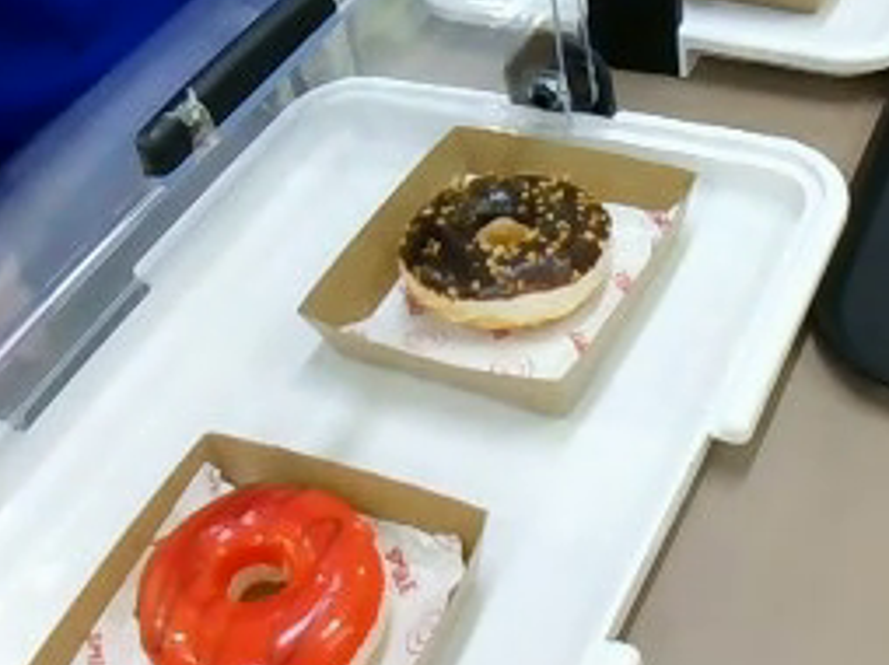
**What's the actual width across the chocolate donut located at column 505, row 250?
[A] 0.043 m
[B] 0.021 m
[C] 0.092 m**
[C] 0.092 m

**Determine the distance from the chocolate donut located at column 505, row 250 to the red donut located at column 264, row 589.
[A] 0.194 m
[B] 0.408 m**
[A] 0.194 m

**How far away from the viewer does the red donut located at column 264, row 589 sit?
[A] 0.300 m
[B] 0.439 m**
[B] 0.439 m

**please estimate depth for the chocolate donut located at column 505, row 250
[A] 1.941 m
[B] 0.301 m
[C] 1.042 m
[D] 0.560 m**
[D] 0.560 m

